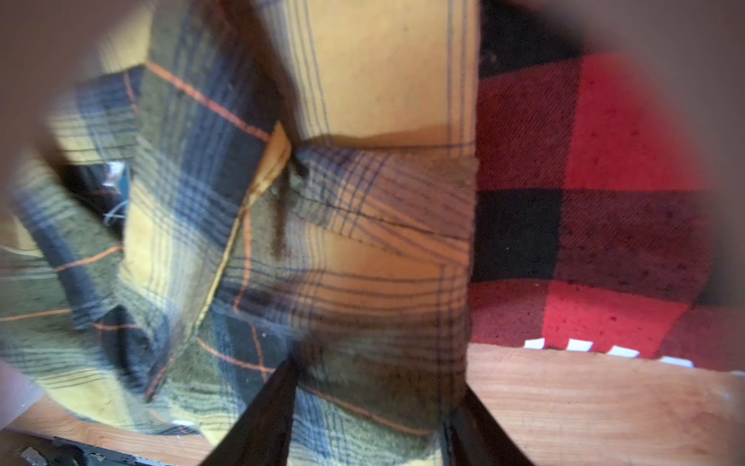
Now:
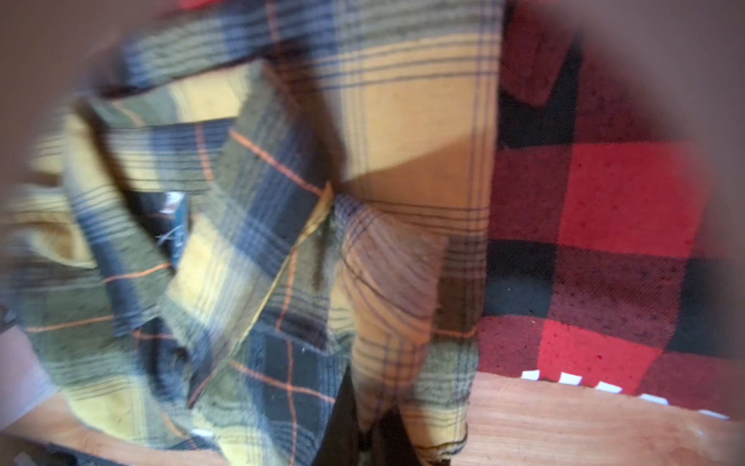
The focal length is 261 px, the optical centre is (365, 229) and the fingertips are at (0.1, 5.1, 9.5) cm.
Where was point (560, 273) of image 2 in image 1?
[568, 223]
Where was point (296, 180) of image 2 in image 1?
[234, 121]
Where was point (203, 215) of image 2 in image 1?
[136, 178]
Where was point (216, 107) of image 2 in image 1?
[141, 46]
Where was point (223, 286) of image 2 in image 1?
[172, 263]
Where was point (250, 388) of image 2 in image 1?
[223, 372]
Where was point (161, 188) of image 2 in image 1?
[100, 158]
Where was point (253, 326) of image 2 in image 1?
[209, 306]
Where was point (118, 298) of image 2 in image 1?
[74, 288]
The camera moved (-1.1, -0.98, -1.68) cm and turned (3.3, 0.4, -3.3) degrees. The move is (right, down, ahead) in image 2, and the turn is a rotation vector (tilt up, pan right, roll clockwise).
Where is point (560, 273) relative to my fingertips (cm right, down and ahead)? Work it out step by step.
In image 1: (568, 223)
Lens distortion: small, but non-square pixels can throw off triangulation
Depth ≈ 11.2 cm
Right of the camera ≈ 8.4 cm
Down from the camera ≈ 1.7 cm
From the fingertips = (right, down, depth) - fingertips = (8.4, 1.7, 11.2) - (0.1, 5.1, 9.5) = (8.3, -3.4, 1.7) cm
Would the fingertips close on that exact spot? no
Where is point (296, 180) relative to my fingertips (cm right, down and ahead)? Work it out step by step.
In image 1: (234, 121)
Lens distortion: small
With the camera's turn undone = (234, 121) rotated by (-3.3, -0.4, 3.3) degrees = (241, 131)
Shift in x = 241 - 296 = -55 px
Pixels from centre = 241 - 365 = -124 px
Depth = (focal length × move right - pixels from centre × move ahead) / shift = (261 × (-1.1) - (-124) × (-1.68)) / (-55) = (-287.1 - 208.32) / (-55) = -495.42 / (-55) = 9.0 cm
Right of the camera = (x - centre x) × depth / focal length = (296 - 365) × 9.0 / 261 = -2.4 cm
Down from the camera = (y - centre y) × depth / focal length = (180 - 229) × 9.0 / 261 = -1.7 cm
From the fingertips = (right, down, depth) - fingertips = (-2.4, -1.7, 9.0) - (0.1, 5.1, 9.5) = (-2.5, -6.8, -0.5) cm
Would the fingertips close on that exact spot? no
